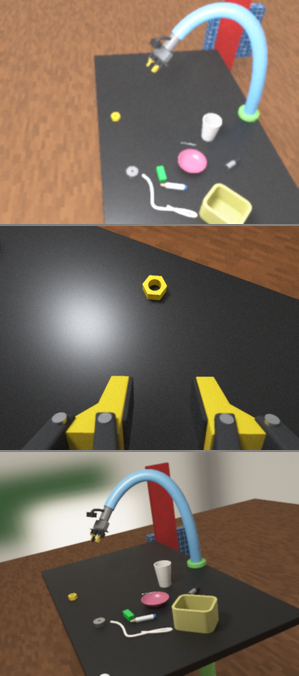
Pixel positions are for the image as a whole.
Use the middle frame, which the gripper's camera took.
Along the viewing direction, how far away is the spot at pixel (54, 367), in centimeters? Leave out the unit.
31.5
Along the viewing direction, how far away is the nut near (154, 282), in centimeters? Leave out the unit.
34.8
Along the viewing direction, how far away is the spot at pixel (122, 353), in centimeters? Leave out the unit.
32.2
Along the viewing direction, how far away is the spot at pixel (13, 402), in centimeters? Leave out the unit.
30.1
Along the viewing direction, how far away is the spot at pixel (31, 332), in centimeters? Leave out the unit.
33.1
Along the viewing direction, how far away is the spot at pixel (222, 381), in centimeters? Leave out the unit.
30.9
